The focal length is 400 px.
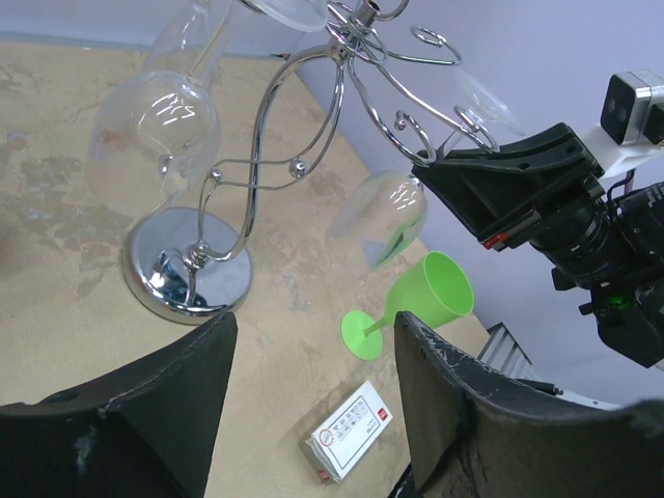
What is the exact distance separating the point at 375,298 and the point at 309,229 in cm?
14.8

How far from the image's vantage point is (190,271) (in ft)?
1.46

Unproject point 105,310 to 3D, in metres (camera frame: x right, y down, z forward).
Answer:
(-0.227, 0.057, 0.391)

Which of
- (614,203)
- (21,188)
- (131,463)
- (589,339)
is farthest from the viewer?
(589,339)

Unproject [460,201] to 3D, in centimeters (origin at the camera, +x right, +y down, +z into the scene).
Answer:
(9.9, -4.1, 32.4)

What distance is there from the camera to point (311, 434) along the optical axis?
1.364 ft

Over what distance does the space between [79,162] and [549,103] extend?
668mm

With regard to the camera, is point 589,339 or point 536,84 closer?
point 536,84

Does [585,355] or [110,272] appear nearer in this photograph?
[110,272]

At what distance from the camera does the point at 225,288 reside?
1.516ft

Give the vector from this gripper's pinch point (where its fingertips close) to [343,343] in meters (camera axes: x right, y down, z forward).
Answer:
(0.017, 0.099, 0.402)

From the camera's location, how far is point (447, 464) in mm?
81

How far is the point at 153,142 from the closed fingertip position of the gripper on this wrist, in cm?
15.8

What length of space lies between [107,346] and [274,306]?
0.19m

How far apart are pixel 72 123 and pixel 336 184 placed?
1.339 feet

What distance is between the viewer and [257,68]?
2.550ft

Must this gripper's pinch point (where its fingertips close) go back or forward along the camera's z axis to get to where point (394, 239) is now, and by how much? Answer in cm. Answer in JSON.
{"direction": "forward", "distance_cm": 18.4}

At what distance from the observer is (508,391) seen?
7.7 centimetres

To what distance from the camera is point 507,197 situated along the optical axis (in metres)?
0.31

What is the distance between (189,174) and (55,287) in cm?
22.2

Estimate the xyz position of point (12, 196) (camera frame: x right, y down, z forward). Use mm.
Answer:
(-321, -55, 395)

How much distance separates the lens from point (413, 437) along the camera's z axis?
0.11 m

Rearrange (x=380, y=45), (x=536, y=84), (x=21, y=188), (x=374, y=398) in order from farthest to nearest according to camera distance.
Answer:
(x=536, y=84) > (x=374, y=398) > (x=21, y=188) > (x=380, y=45)

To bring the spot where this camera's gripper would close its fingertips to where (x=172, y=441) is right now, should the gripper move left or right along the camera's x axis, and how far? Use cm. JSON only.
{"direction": "left", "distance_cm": 2.8}

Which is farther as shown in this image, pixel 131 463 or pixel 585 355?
pixel 585 355

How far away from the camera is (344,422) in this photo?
444mm

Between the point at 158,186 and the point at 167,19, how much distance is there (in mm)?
519
